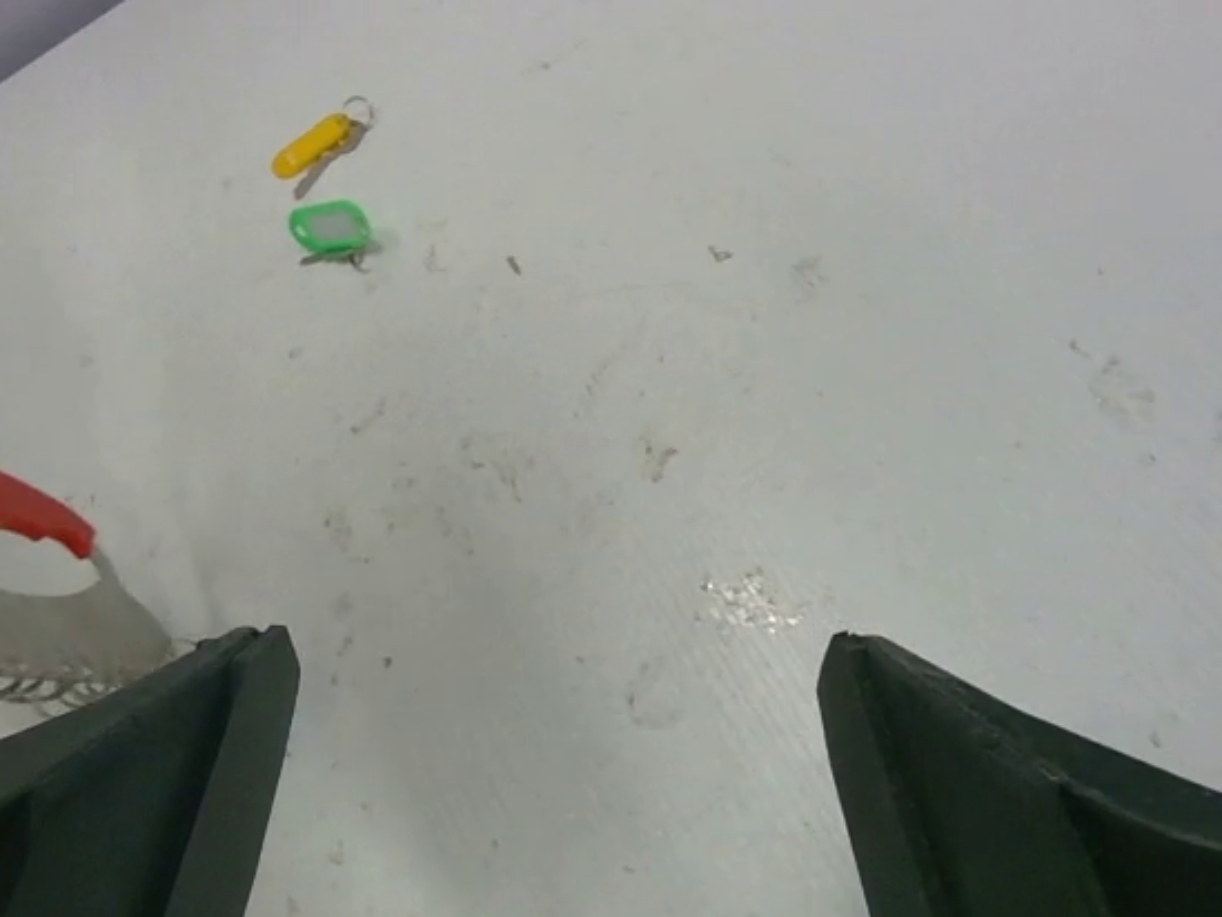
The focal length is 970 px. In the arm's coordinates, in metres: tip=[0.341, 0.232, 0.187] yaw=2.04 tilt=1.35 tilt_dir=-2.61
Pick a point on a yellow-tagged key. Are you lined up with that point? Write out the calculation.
Yellow-tagged key: pixel (314, 145)
Spot straight below the gripper: (728, 839)
Error right in the picture ≈ -0.185 m
Error up in the picture ≈ 0.353 m
Picture right, in the arm's axes = (cos(yaw), sin(yaw)) = (cos(2.04), sin(2.04)) = (-0.452, 0.892)
Picture up, in the arm's axes = (-sin(yaw), cos(yaw)) = (-0.892, -0.452)
Move = error right * picture right + error up * picture up = -0.185 * (-0.452, 0.892) + 0.353 * (-0.892, -0.452) = (-0.231, -0.325) m
Goal = tip + move = (0.341, 0.232) + (-0.231, -0.325) = (0.110, -0.093) m
Length of the move = sqrt((-0.231)^2 + (-0.325)^2) = 0.399 m
Lined up (within 0.02 m)? 0.399 >= 0.02, so no
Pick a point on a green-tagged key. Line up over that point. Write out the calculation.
Green-tagged key: pixel (330, 230)
Spot straight below the gripper: (728, 839)
Error right in the picture ≈ -0.165 m
Error up in the picture ≈ 0.283 m
Picture right, in the arm's axes = (cos(yaw), sin(yaw)) = (cos(2.04), sin(2.04)) = (-0.452, 0.892)
Picture up, in the arm's axes = (-sin(yaw), cos(yaw)) = (-0.892, -0.452)
Move = error right * picture right + error up * picture up = -0.165 * (-0.452, 0.892) + 0.283 * (-0.892, -0.452) = (-0.178, -0.275) m
Goal = tip + move = (0.341, 0.232) + (-0.178, -0.275) = (0.163, -0.043) m
Length of the move = sqrt((-0.178)^2 + (-0.275)^2) = 0.328 m
Lined up already (within 0.02 m)? 0.328 >= 0.02, so no
